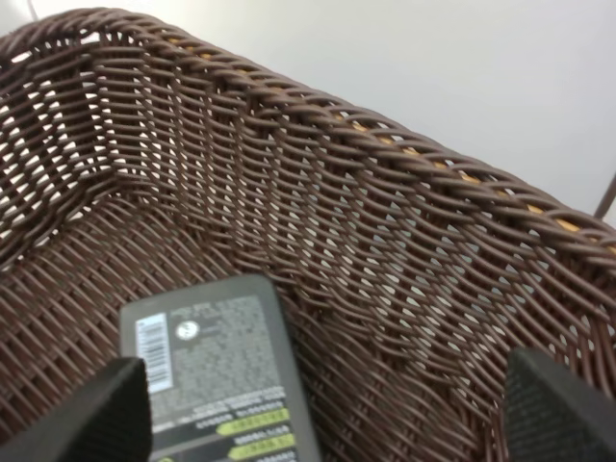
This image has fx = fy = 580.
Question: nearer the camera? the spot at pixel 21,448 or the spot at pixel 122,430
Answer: the spot at pixel 21,448

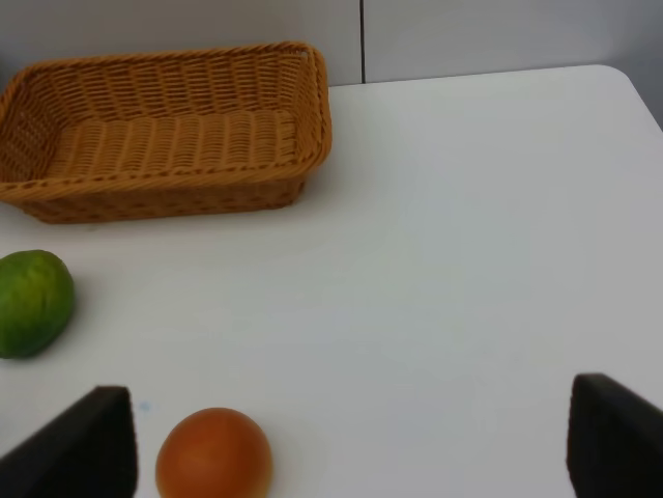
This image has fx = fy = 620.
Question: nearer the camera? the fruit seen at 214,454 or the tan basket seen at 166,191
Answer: the fruit

